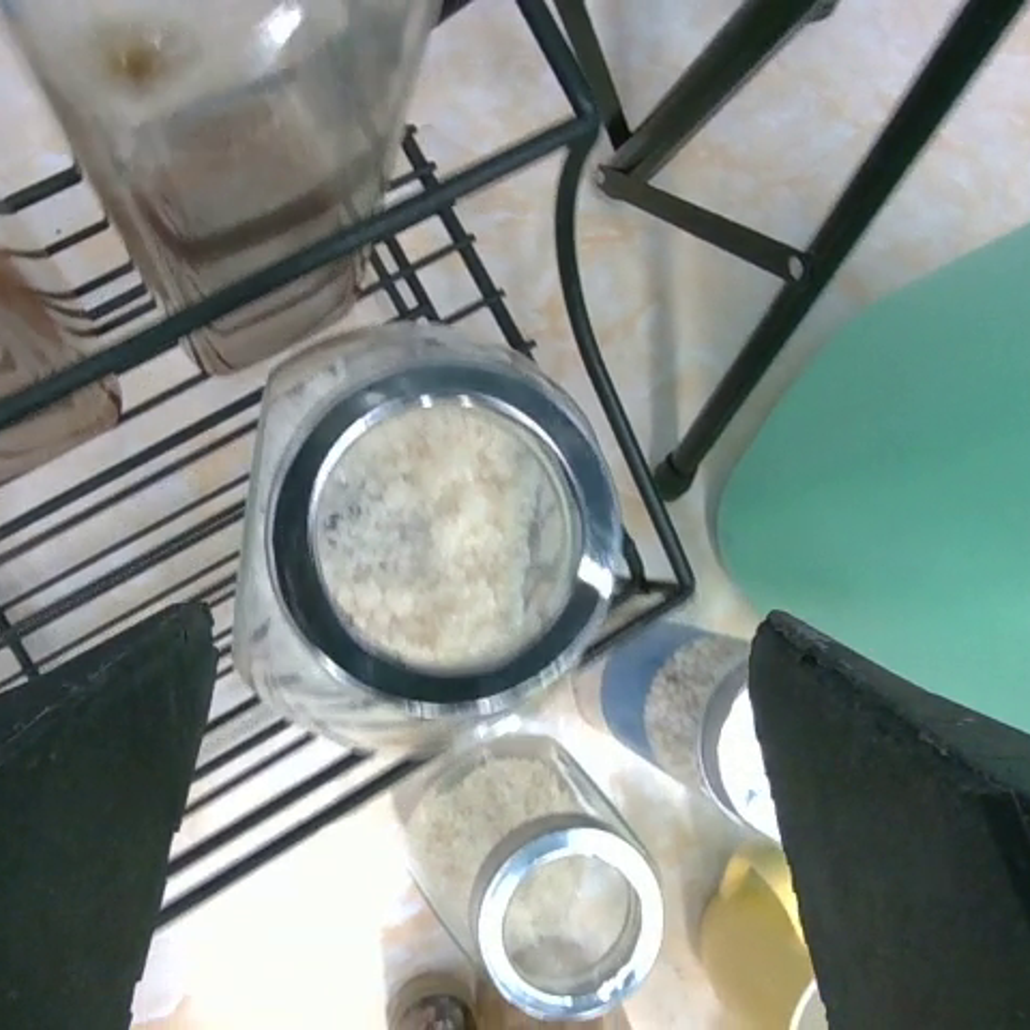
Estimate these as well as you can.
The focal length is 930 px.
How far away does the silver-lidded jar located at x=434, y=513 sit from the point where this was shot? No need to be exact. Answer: 18 cm
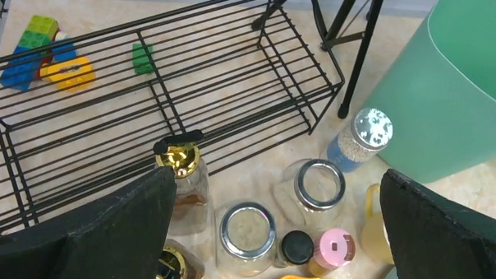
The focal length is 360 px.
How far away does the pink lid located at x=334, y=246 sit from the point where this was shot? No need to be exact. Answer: 44 cm
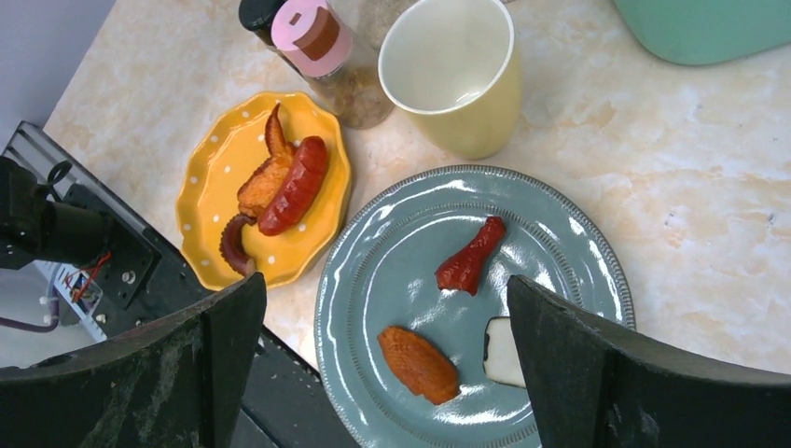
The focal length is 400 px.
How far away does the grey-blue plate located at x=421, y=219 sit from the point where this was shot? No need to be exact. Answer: 31 cm
